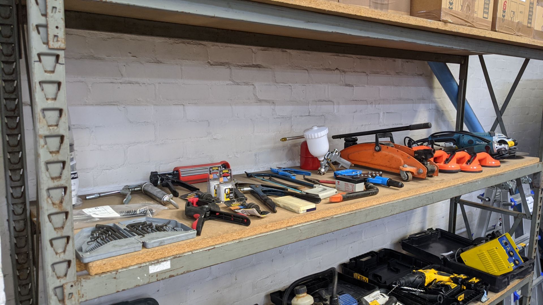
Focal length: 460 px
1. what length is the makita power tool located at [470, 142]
~460 mm
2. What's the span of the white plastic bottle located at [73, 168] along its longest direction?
~238 mm
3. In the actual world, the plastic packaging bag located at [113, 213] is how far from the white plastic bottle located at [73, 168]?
~168 mm
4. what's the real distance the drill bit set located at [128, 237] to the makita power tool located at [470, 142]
~1468 mm
